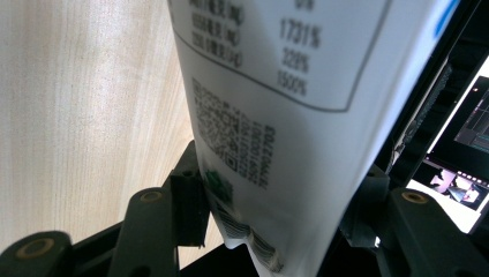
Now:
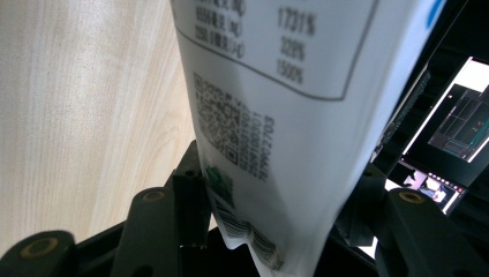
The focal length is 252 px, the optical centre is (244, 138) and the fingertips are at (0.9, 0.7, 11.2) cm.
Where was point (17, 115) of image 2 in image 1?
[45, 128]
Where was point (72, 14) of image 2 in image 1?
[92, 27]
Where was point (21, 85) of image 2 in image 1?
[47, 99]
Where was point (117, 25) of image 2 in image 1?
[134, 36]
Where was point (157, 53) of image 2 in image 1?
[173, 61]
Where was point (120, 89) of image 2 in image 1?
[139, 98]
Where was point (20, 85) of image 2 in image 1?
[46, 99]
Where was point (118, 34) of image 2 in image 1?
[135, 44]
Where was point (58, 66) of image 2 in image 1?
[80, 78]
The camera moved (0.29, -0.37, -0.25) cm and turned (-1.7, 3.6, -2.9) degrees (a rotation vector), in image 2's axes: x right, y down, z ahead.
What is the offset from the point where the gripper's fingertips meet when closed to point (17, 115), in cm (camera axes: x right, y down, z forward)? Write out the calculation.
Same point in image 1: (45, 128)
Lens distortion: small
With the camera's turn undone = (45, 128) rotated by (1.7, -3.6, 2.9) degrees = (18, 109)
Disparity in y = 109 - 115 = -6 px, too small to triangulate
Estimated depth ≈ 14.8 cm
Right of the camera = (x - centre x) × depth / focal length = (17 - 244) × 14.8 / 252 = -13.3 cm
Down from the camera = (y - centre y) × depth / focal length = (115 - 138) × 14.8 / 252 = -1.4 cm
From the fingertips = (right, down, depth) - fingertips = (-13.3, -1.4, 14.8) - (0.9, 0.7, 11.2) = (-14.2, -2.1, 3.6) cm
If I closed now, would that point be between the fingertips? no
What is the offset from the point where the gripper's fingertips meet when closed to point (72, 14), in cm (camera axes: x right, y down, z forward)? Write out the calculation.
Same point in image 1: (92, 27)
Lens distortion: small
With the camera's turn undone = (92, 27) rotated by (1.7, -3.6, 2.9) degrees = (74, 5)
Disparity in y = 5 - 14 = -9 px, too small to triangulate
Estimated depth ≈ 14.4 cm
Right of the camera ≈ -10.0 cm
Down from the camera ≈ -7.2 cm
From the fingertips = (right, down, depth) - fingertips = (-10.0, -7.2, 14.4) - (0.9, 0.7, 11.2) = (-10.9, -7.9, 3.2) cm
If I closed now, would that point be between the fingertips? no
